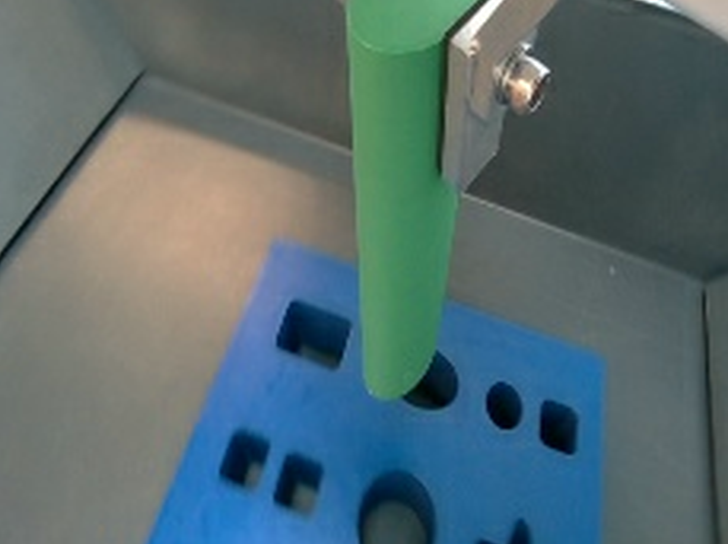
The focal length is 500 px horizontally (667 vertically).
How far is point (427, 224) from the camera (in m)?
0.146
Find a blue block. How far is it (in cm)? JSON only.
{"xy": [287, 475], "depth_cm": 29.2}
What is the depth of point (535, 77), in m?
0.106
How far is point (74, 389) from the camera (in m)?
0.340
